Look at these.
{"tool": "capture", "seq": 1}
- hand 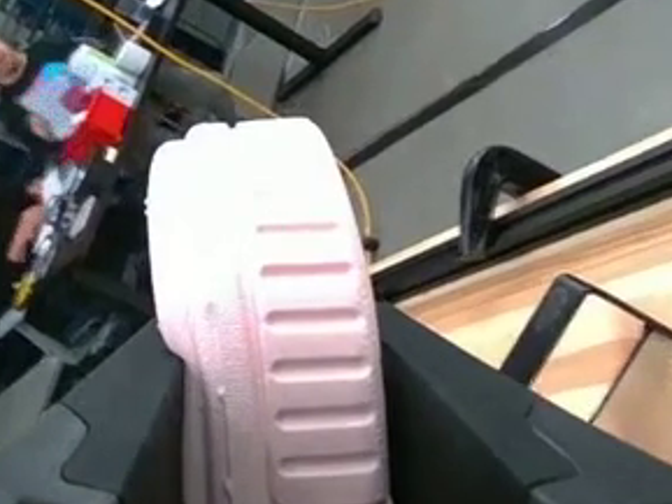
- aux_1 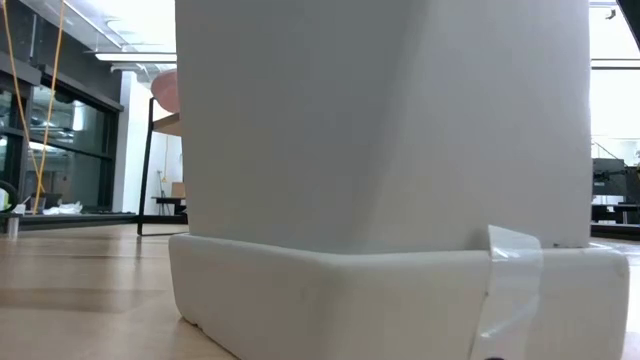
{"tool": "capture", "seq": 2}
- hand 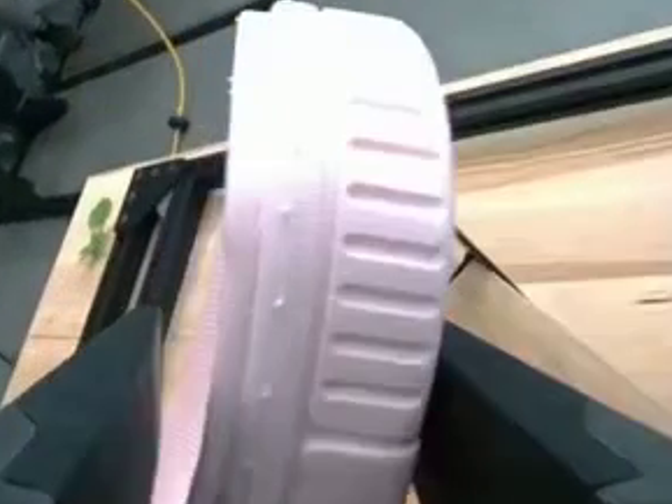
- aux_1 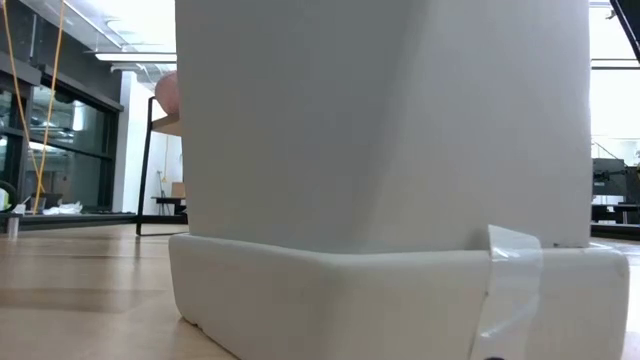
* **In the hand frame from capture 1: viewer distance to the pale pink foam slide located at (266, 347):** 0.08 metres.
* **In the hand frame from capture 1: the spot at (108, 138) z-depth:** 2.35 metres.
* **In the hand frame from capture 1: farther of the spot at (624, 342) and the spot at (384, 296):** The spot at (384, 296).
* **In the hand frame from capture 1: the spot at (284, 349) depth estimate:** 0.09 metres.
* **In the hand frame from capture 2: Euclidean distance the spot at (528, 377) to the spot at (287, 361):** 0.03 metres.
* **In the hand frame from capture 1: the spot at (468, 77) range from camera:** 2.48 metres.
